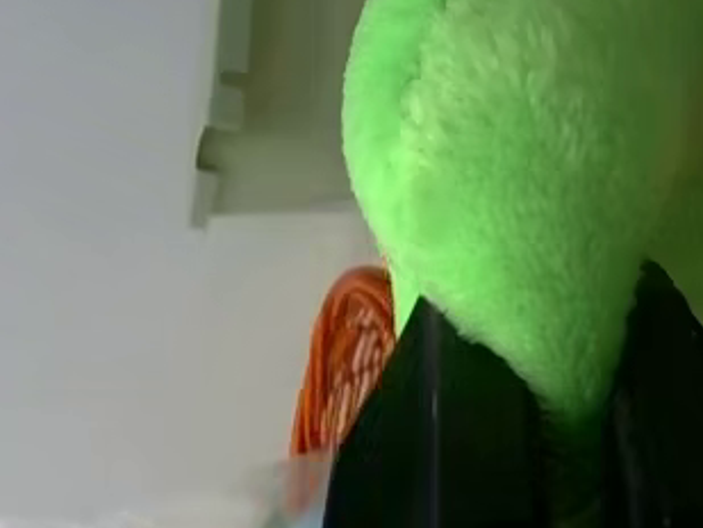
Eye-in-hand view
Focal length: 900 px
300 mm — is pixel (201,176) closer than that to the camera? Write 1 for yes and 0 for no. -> 0
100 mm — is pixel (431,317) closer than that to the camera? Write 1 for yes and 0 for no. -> 1
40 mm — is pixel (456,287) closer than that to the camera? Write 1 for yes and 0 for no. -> 0
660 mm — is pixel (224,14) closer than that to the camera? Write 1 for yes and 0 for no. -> 1
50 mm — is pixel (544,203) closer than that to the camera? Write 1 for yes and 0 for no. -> 0
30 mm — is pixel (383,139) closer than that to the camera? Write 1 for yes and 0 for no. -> 0
